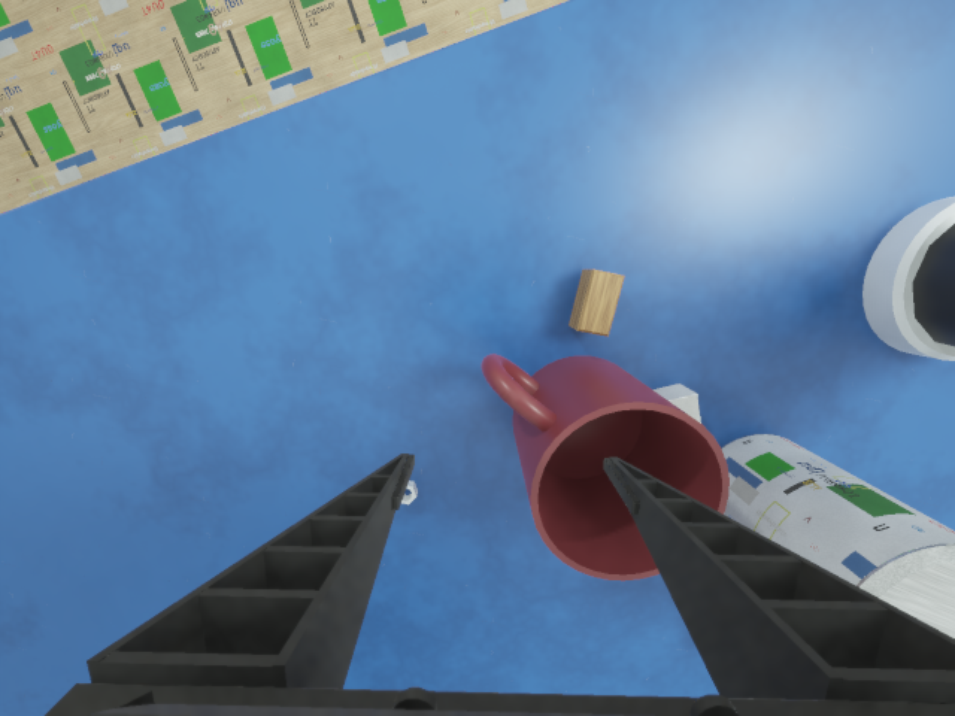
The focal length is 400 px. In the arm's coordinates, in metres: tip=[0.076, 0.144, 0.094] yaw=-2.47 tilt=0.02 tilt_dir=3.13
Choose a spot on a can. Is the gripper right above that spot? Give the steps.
Can: at (843, 525)
Going straight down, the gripper lands at: (494, 377)
Gap right in the image ≈ 0.146 m
Gap up in the image ≈ -0.040 m
Image right, in the arm's axes = (cos(yaw), sin(yaw)) = (cos(-2.47), sin(-2.47)) = (-0.783, -0.622)
Image up, in the arm's axes = (-sin(yaw), cos(yaw)) = (0.622, -0.783)
Move = gap right * image right + gap up * image up = 0.146 * (-0.783, -0.622) + (-0.040) * (0.622, -0.783) = (-0.139, -0.059) m
New position = tip + move = (0.076, 0.144) + (-0.139, -0.059) = (-0.063, 0.085) m
Distance to move = sqrt((-0.139)^2 + (-0.059)^2) = 0.151 m
Lined up (within 0.02 m)? 0.151 >= 0.02, so no
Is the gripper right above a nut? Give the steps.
Nut: at (412, 495)
Going straight down, the gripper lands at: (494, 377)
Gap right in the image ≈ -0.051 m
Gap up in the image ≈ -0.077 m
Image right, in the arm's axes = (cos(yaw), sin(yaw)) = (cos(-2.47), sin(-2.47)) = (-0.783, -0.622)
Image up, in the arm's axes = (-sin(yaw), cos(yaw)) = (0.622, -0.783)
Move = gap right * image right + gap up * image up = -0.051 * (-0.783, -0.622) + (-0.077) * (0.622, -0.783) = (-0.008, 0.092) m
New position = tip + move = (0.076, 0.144) + (-0.008, 0.092) = (0.068, 0.236) m
Distance to move = sqrt((-0.008)^2 + 0.092^2) = 0.092 m
Lined up (within 0.02 m)? 0.092 >= 0.02, so no
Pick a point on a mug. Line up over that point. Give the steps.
Mug: at (576, 466)
Going straight down, the gripper lands at: (494, 377)
Gap right in the image ≈ 0.053 m
Gap up in the image ≈ -0.056 m
Image right, in the arm's axes = (cos(yaw), sin(yaw)) = (cos(-2.47), sin(-2.47)) = (-0.783, -0.622)
Image up, in the arm's axes = (-sin(yaw), cos(yaw)) = (0.622, -0.783)
Move = gap right * image right + gap up * image up = 0.053 * (-0.783, -0.622) + (-0.056) * (0.622, -0.783) = (-0.076, 0.011) m
New position = tip + move = (0.076, 0.144) + (-0.076, 0.011) = (0.000, 0.155) m
Distance to move = sqrt((-0.076)^2 + 0.011^2) = 0.077 m
Already lined up (within 0.02 m)? 0.077 >= 0.02, so no
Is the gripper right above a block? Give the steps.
Block: at (596, 302)
Going straight down, the gripper lands at: (494, 377)
Gap right in the image ≈ 0.051 m
Gap up in the image ≈ 0.049 m
Image right, in the arm's axes = (cos(yaw), sin(yaw)) = (cos(-2.47), sin(-2.47)) = (-0.783, -0.622)
Image up, in the arm's axes = (-sin(yaw), cos(yaw)) = (0.622, -0.783)
Move = gap right * image right + gap up * image up = 0.051 * (-0.783, -0.622) + 0.049 * (0.622, -0.783) = (-0.009, -0.070) m
New position = tip + move = (0.076, 0.144) + (-0.009, -0.070) = (0.067, 0.074) m
Distance to move = sqrt((-0.009)^2 + (-0.070)^2) = 0.071 m
Lined up (within 0.02 m)? 0.071 >= 0.02, so no
